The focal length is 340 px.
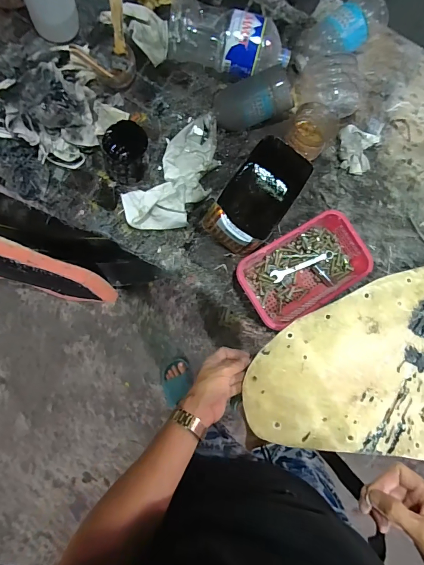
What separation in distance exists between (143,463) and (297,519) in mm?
185

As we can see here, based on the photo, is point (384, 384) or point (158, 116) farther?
point (158, 116)

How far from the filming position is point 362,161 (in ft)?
2.186

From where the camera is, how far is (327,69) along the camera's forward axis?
618mm

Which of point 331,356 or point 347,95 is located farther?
point 347,95

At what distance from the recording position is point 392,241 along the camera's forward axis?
666 millimetres

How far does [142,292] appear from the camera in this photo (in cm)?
135.7

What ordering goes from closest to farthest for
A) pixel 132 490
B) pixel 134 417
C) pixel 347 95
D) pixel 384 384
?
pixel 132 490 < pixel 384 384 < pixel 347 95 < pixel 134 417

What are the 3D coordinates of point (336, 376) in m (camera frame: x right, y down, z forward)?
(0.186, 0.140, 0.517)

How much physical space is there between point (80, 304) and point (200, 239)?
0.908 metres

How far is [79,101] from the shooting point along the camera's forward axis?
600mm

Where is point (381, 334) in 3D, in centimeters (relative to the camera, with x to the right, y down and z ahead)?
(25.5, 7.7, 52.2)

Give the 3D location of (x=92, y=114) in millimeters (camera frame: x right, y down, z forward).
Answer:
(-215, -302, 604)

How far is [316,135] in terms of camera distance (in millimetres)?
656

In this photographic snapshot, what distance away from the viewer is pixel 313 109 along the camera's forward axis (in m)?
0.607

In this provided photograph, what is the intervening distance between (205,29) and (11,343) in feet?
4.103

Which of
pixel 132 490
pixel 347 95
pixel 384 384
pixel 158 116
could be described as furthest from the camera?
pixel 158 116

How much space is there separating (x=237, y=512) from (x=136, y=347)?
3.454 feet

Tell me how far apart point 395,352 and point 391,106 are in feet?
1.667

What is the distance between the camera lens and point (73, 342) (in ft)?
4.513

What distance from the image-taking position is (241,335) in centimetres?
130.6

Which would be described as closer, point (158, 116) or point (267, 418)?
point (267, 418)

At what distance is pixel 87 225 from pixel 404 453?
0.626 metres
